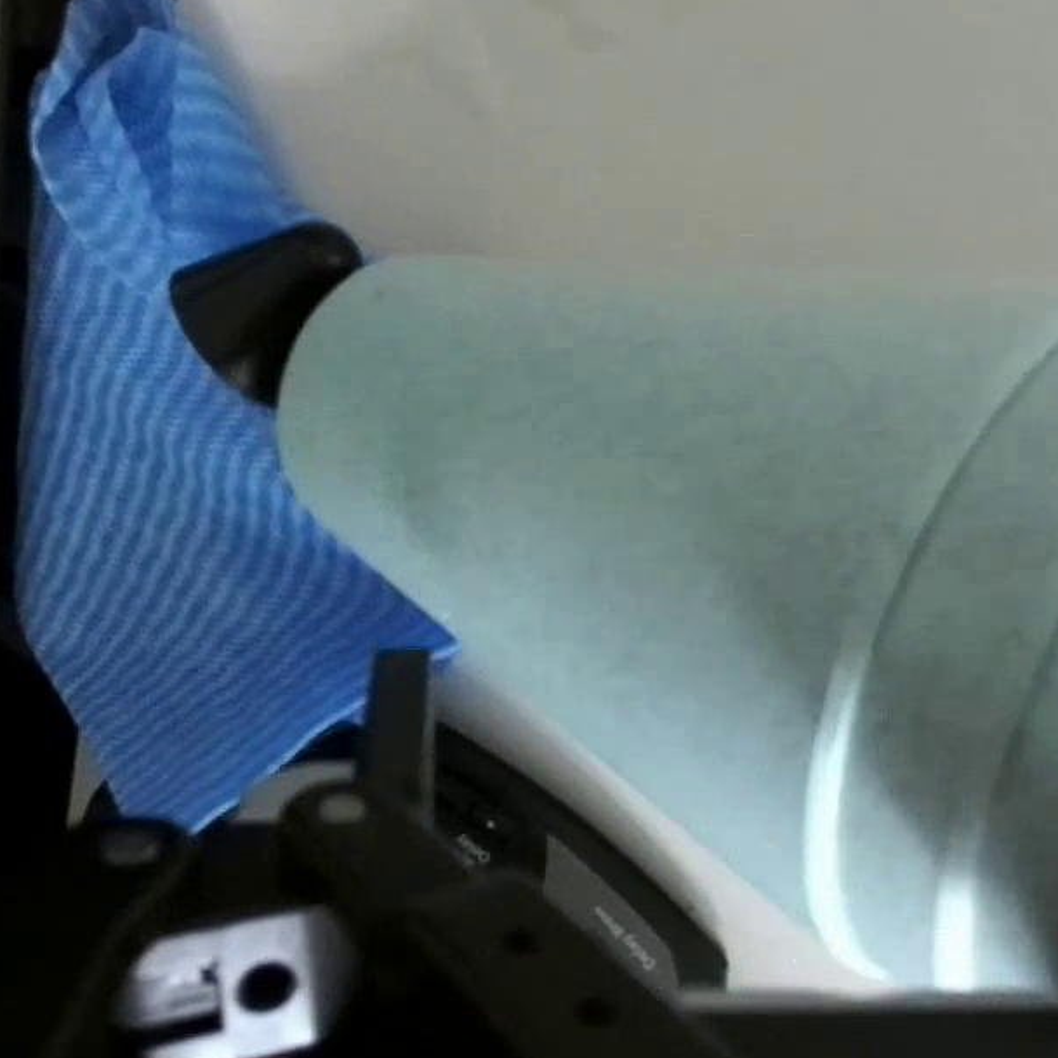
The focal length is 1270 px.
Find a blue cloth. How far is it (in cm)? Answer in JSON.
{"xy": [211, 622], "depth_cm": 28.5}
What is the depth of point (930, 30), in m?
0.202
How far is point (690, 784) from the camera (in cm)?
15.0
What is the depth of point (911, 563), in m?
0.123
